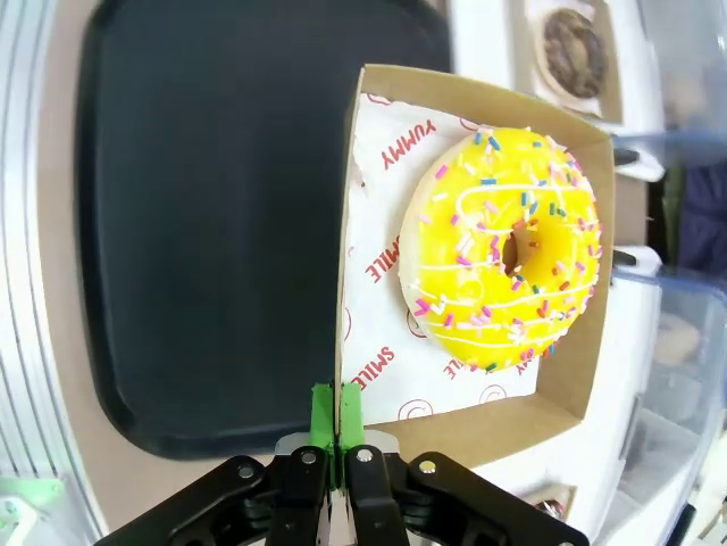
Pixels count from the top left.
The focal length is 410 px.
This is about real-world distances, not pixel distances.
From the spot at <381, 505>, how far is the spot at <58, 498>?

Approximately 512 mm.

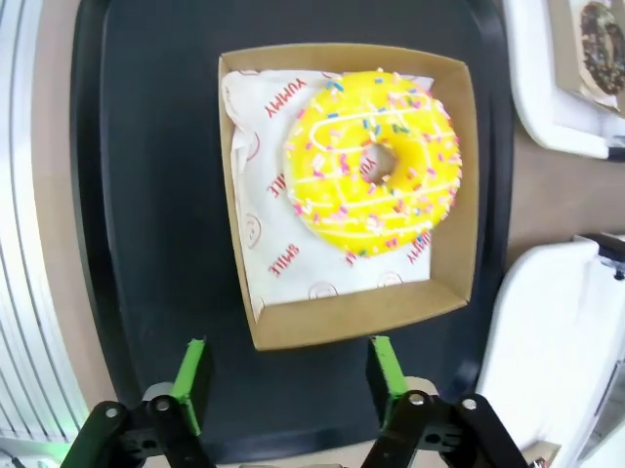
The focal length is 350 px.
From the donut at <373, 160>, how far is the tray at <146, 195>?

Approximately 122 mm.

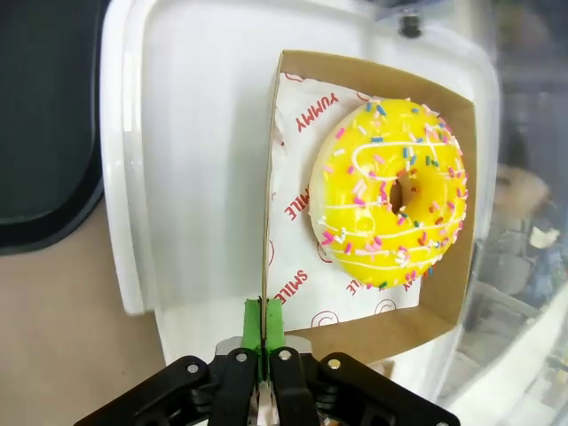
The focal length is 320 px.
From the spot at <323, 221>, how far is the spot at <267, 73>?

Approximately 86 mm.

